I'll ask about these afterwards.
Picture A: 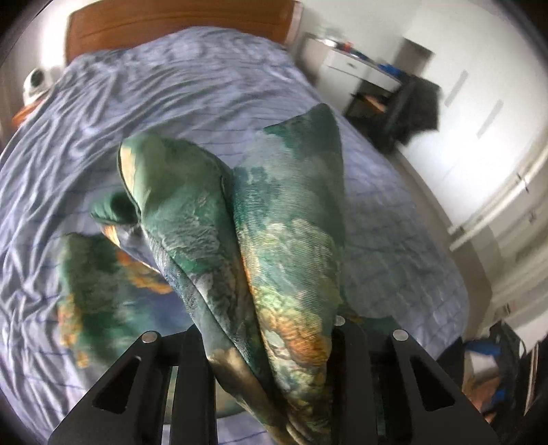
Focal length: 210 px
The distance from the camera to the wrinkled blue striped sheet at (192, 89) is 61.9 centimeters.
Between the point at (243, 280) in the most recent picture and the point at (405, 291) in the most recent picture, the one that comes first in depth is the point at (243, 280) in the most recent picture.
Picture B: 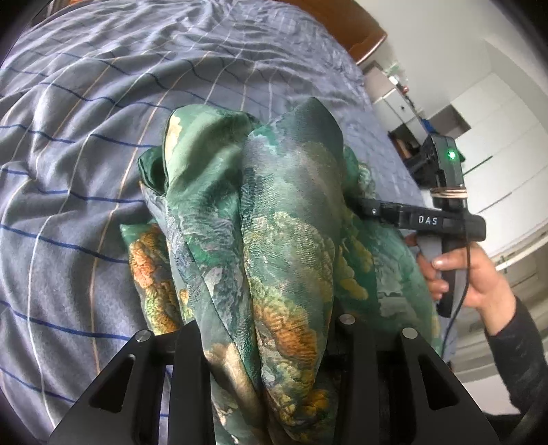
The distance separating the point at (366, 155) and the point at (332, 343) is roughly 49.7 centimeters.
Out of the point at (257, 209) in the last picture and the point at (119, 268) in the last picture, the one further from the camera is the point at (119, 268) in the last picture.
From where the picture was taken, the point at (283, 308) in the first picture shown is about 6.4 centimeters away.
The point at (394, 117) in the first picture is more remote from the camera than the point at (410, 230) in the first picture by 103.3 centimeters.
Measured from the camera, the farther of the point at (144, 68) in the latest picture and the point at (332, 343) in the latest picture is the point at (144, 68) in the latest picture.
